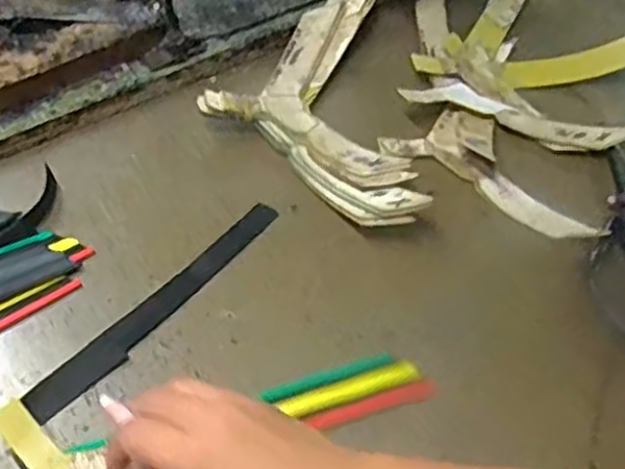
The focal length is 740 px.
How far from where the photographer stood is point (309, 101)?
56.2 centimetres

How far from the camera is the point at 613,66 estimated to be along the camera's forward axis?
1.937ft

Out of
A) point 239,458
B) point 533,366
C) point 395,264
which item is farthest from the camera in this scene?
point 395,264

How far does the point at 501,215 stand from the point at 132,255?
249mm

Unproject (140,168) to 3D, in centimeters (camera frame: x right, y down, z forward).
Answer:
(-12.2, -4.7, 51.4)

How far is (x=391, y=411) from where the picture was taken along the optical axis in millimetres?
414

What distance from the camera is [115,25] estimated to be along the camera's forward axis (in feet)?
1.789

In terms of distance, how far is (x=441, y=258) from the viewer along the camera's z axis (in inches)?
19.15

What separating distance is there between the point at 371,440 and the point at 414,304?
95mm

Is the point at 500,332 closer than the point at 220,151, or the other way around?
the point at 500,332

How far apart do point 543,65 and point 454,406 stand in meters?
0.304

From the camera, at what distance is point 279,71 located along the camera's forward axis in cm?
56.7

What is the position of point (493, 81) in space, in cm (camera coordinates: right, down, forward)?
(14.1, -11.9, 59.4)

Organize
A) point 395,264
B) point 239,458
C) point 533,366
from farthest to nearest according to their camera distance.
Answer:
point 395,264, point 533,366, point 239,458

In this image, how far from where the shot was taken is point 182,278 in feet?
1.491

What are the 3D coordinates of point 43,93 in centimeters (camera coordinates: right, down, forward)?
(-19.5, -10.2, 52.2)

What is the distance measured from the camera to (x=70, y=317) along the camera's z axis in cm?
43.6

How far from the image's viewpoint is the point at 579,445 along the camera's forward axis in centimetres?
41.1

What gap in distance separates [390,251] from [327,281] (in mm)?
49

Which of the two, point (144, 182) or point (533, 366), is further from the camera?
point (144, 182)

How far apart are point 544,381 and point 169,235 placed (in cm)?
24.6

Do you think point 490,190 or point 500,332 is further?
point 490,190

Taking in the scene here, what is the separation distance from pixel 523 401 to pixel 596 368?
0.160 ft
